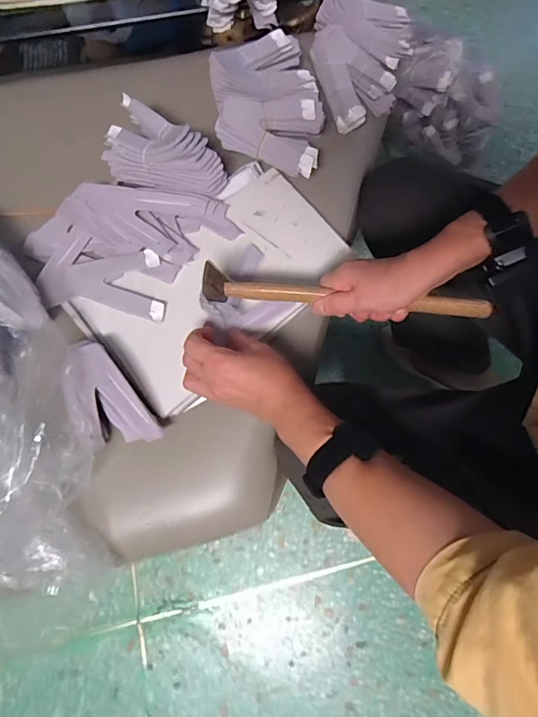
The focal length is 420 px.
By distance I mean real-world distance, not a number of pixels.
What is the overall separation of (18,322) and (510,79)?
3.861 ft

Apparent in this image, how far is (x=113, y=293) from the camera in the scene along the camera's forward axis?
49.4 cm

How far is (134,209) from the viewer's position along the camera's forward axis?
1.615 ft

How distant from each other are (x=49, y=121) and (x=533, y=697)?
732 millimetres

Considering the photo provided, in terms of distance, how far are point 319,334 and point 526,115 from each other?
0.880 metres

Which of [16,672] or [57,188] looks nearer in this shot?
[57,188]

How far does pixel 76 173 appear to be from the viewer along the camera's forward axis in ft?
1.920

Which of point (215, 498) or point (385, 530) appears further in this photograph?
point (215, 498)

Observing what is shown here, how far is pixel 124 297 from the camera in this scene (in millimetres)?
493

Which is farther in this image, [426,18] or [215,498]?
[426,18]

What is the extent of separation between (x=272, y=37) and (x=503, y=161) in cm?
69.8

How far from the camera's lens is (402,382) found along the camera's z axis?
0.826 m

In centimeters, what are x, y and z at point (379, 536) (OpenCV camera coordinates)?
(7.8, 11.7, 31.1)

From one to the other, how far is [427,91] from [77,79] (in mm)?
621

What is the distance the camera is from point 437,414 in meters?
0.429

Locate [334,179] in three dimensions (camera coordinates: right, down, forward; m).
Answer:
(0.089, -0.246, 0.536)

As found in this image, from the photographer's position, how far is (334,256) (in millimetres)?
487

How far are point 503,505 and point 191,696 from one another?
628 millimetres

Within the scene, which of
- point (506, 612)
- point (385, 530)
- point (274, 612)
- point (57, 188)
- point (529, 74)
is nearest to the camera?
point (506, 612)

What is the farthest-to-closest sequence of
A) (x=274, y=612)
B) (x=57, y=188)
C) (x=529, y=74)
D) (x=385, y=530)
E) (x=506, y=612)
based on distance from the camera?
(x=529, y=74), (x=274, y=612), (x=57, y=188), (x=385, y=530), (x=506, y=612)

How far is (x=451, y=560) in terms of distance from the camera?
0.274 meters

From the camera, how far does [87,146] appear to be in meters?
0.576

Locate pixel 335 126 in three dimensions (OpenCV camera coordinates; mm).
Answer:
(89, -312, 515)
